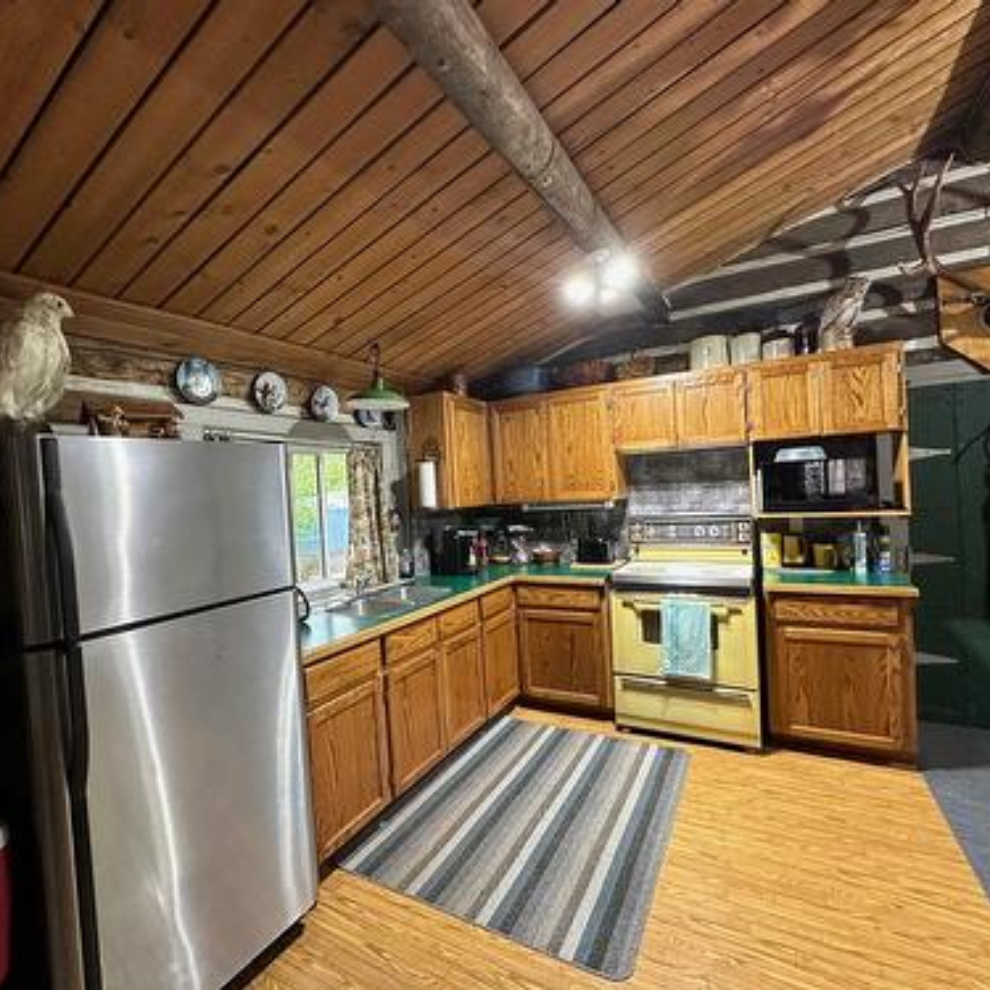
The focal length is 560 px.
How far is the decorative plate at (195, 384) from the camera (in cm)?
264.3
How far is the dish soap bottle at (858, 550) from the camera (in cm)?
331.4
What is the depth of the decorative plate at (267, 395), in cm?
304.9
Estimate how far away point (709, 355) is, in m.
3.713
